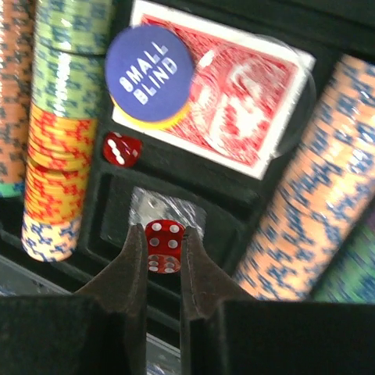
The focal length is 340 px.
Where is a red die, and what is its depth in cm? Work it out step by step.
Position in the image: (123, 149)
Edges: (103, 145), (139, 156)
Size in pixels = √((139 − 103)² + (156 − 145)²) = 38 px
Real size ≈ 2.3 cm
Depth = focal length × real size ÷ size in pixels = 340 × 2.3 ÷ 38 = 20.6 cm
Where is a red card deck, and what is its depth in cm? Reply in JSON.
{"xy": [238, 109], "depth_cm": 16.6}
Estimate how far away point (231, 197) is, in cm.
20.4
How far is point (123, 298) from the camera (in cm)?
7.4
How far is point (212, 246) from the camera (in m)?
0.23
